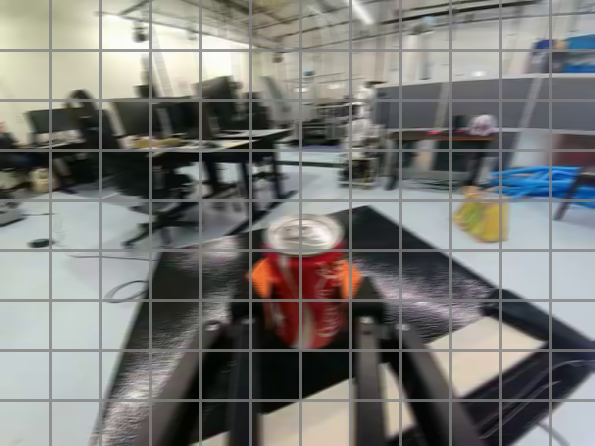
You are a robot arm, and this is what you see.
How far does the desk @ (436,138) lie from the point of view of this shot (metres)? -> about 2.44 metres
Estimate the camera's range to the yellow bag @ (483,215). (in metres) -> about 1.75 metres
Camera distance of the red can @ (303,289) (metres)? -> about 0.16 metres
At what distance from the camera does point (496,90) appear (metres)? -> about 2.51 metres
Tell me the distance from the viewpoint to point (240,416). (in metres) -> about 0.08 metres
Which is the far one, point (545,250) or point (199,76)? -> point (199,76)
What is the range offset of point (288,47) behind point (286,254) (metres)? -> about 6.10 metres
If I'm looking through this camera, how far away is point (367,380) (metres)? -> about 0.10 metres
